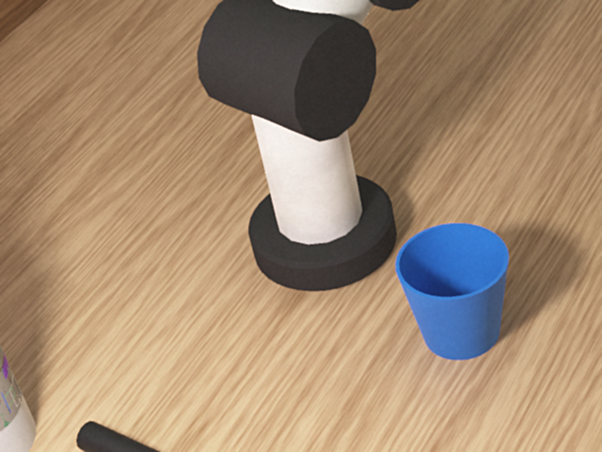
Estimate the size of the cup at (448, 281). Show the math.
Actual span ≈ 10.9 cm
Edges: (440, 356), (456, 223)
Span in pixels = √((456 − 440)² + (356 − 223)²) = 134 px
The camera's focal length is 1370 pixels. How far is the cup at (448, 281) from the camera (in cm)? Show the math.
Depth = focal length × actual span ÷ span in pixels = 1370 × 10.9 ÷ 134 = 111.4 cm
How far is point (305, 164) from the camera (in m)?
1.14
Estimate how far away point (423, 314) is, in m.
1.08
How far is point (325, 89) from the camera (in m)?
1.08
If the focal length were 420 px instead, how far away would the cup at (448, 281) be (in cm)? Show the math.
Depth = focal length × actual span ÷ span in pixels = 420 × 10.9 ÷ 134 = 34.2 cm
